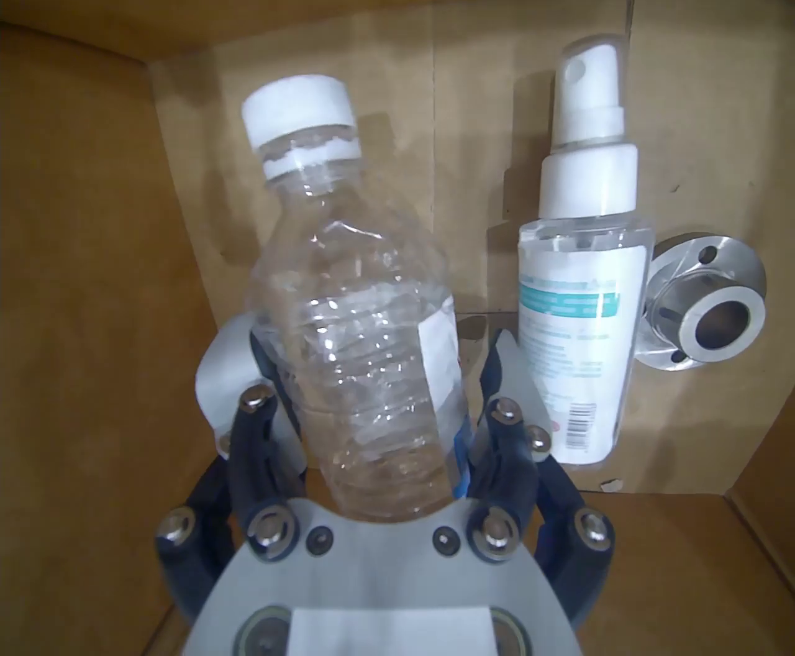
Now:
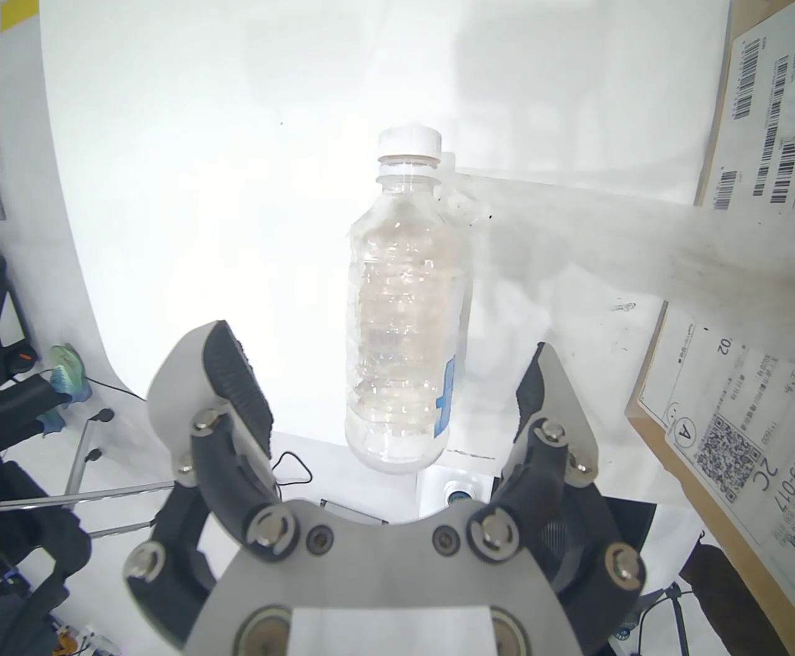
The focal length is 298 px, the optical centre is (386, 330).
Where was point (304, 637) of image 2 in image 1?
on the gripper
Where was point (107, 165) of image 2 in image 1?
out of view
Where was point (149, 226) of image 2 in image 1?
out of view
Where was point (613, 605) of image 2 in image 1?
on the gripper
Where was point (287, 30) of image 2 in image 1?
out of view
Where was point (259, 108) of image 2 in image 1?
out of view
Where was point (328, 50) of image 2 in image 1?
out of view
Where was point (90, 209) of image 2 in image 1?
out of view
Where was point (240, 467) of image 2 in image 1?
on the gripper
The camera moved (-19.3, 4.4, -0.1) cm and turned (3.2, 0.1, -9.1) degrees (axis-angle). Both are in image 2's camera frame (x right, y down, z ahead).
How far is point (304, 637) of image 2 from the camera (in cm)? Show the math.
In image 1: it moves with the camera, so can't triangulate
Estimated depth ≈ 4.5 cm
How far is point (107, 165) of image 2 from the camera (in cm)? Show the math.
In image 1: out of view, so can't triangulate
Estimated depth ≈ 21.1 cm
